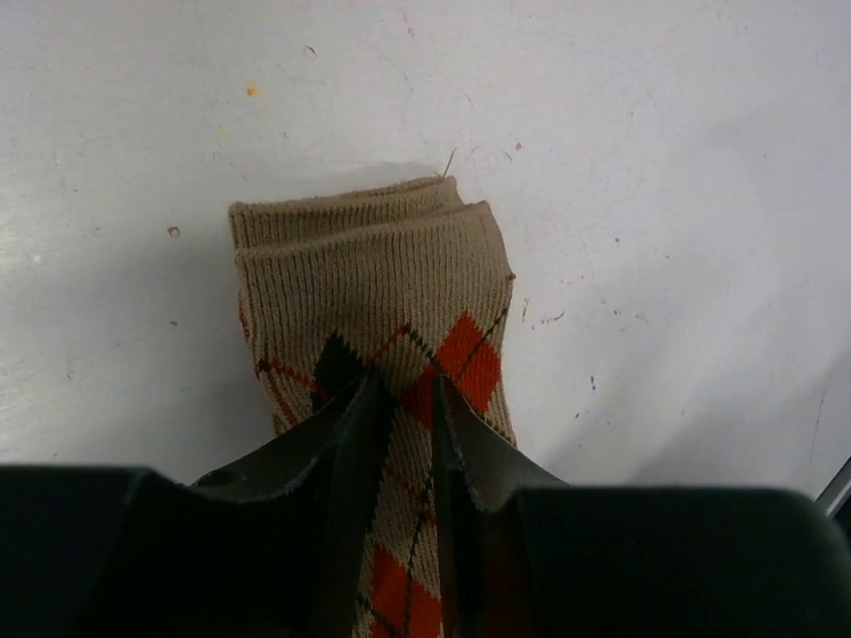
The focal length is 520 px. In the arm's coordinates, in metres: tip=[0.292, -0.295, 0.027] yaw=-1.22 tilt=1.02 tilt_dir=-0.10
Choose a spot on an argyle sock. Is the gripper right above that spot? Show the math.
Argyle sock: pixel (403, 295)
Where the gripper would land: (402, 384)
Gap right in the image ≈ -0.006 m
Gap up in the image ≈ 0.025 m
Image right, in the arm's axes = (cos(yaw), sin(yaw)) = (cos(-1.22), sin(-1.22)) = (0.344, -0.939)
Image up, in the arm's axes = (-sin(yaw), cos(yaw)) = (0.939, 0.344)
Move = gap right × image right + gap up × image up = -0.006 × (0.344, -0.939) + 0.025 × (0.939, 0.344) = (0.021, 0.014) m
Target = tip + move = (0.292, -0.295) + (0.021, 0.014) = (0.313, -0.281) m
Length of the move = √(0.021² + 0.014²) = 0.025 m
Lined up (within 0.02 m)? 0.025 ≥ 0.02, so no
